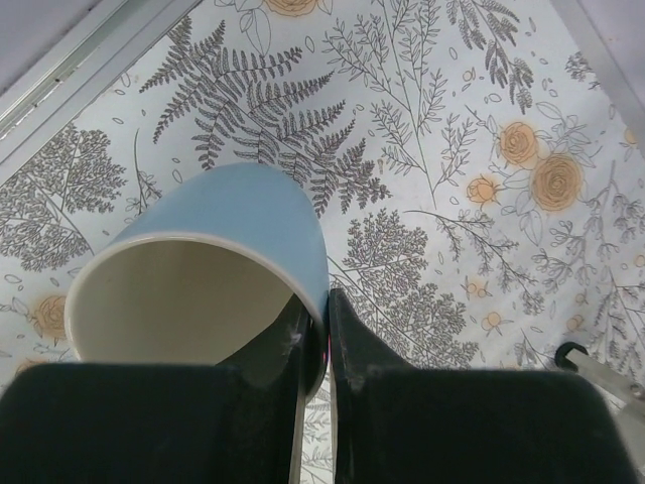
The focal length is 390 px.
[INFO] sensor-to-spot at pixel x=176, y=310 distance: 156 mm
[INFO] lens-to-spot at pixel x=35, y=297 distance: 227 mm
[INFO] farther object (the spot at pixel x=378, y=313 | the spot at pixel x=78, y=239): the spot at pixel x=378, y=313
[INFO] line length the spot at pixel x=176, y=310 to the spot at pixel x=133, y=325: 20 mm
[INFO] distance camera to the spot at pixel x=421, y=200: 254 mm
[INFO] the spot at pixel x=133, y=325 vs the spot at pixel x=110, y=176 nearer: the spot at pixel x=133, y=325
